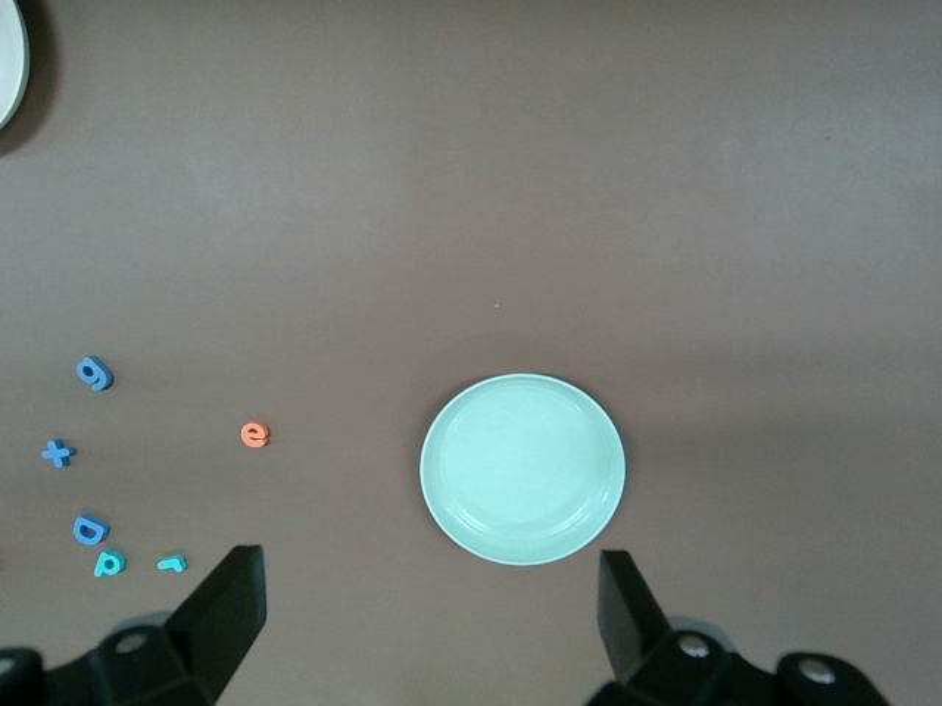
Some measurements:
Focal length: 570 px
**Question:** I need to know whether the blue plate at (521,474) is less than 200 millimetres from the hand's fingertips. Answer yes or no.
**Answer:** No.

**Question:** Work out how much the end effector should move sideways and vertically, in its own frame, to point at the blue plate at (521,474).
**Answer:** Right 62 millimetres; down 107 millimetres.

